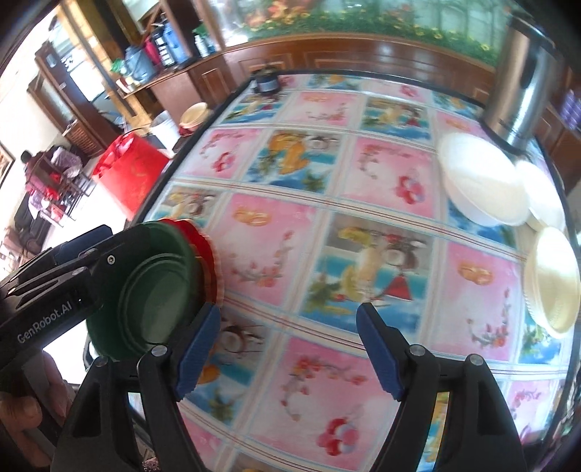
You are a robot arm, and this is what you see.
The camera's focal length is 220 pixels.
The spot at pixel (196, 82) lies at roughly 998mm from the camera.
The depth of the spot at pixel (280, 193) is 283mm.
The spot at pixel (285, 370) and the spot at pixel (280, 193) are 208mm apart.
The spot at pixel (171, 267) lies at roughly 255mm from the camera.
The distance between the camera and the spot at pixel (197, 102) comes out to 1131mm.
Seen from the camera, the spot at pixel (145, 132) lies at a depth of 1628mm.
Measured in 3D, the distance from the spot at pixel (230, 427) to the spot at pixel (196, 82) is 1522mm.
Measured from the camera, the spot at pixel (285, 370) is 194mm away.
